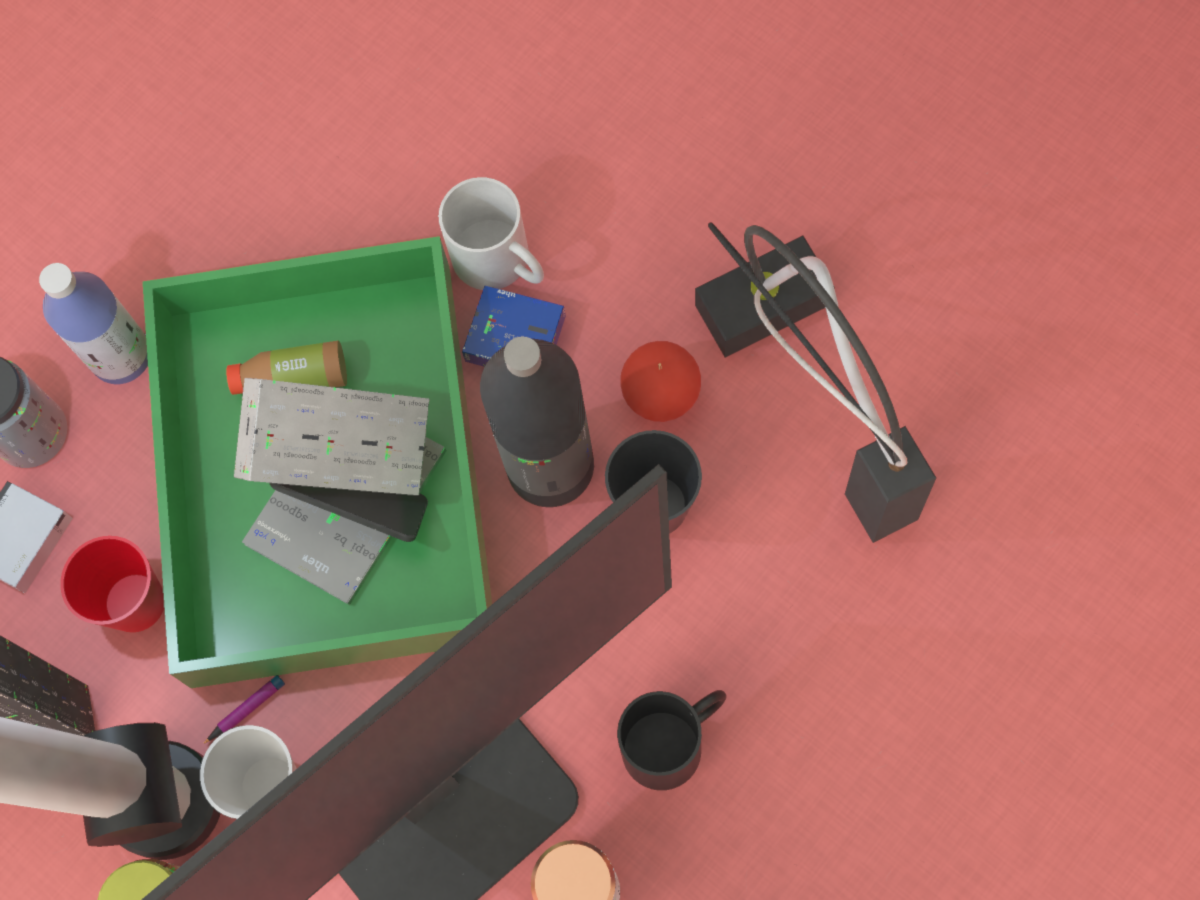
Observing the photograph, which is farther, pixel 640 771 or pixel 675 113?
pixel 675 113

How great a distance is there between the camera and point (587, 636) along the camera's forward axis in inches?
60.29

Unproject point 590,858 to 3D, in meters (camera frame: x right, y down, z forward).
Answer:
(-0.008, 0.355, 1.571)

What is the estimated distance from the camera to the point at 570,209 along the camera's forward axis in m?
1.88

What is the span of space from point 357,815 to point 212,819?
0.986ft

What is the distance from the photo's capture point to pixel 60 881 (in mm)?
1697

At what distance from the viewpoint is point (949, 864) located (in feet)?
5.45

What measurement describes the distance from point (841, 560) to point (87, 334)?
2.481ft

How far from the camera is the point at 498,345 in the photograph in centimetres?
180.9

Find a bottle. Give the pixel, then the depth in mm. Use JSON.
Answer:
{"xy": [93, 324], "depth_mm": 1716}

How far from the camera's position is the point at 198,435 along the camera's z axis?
182.4 centimetres

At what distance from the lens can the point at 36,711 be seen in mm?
1582

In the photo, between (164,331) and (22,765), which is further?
(164,331)

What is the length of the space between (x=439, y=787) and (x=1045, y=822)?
0.56m

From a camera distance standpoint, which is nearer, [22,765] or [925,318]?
[22,765]

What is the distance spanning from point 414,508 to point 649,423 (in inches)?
9.81

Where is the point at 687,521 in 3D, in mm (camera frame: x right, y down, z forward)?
(86, 70, 1774)

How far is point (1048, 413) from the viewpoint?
5.869 feet
